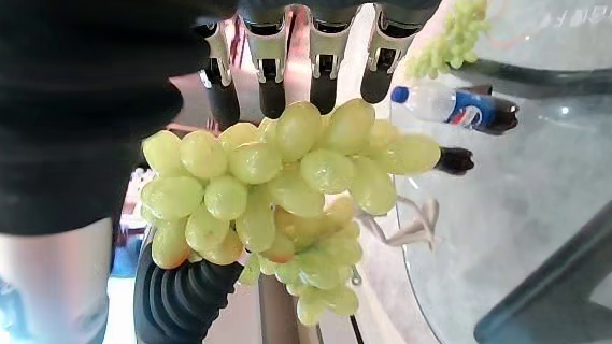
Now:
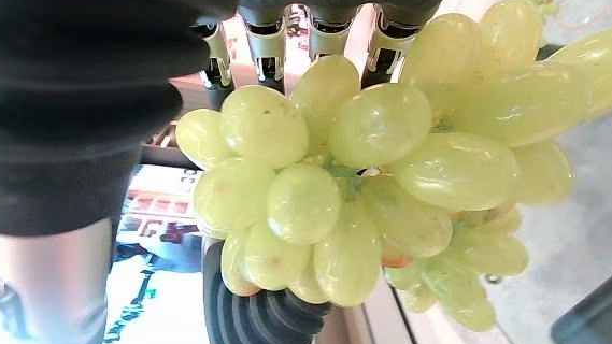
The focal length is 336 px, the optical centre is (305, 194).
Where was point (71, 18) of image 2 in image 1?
on the gripper
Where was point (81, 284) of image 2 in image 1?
on the gripper
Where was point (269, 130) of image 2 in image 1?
moved
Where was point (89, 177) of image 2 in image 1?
on the gripper
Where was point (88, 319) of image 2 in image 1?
on the gripper
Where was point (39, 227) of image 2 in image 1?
on the gripper
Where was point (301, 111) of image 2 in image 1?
moved
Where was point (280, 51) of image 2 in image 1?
on the gripper
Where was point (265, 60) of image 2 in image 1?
on the gripper
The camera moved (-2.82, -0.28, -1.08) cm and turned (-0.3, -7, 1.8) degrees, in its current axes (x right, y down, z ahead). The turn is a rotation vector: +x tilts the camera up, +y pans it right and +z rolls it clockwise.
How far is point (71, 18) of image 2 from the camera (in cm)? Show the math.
Same point in image 1: it moves with the camera, so can't triangulate
Estimated depth ~ 4.4 cm
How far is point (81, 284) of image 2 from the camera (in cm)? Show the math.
Same point in image 1: it moves with the camera, so can't triangulate
Estimated depth ~ 8.2 cm
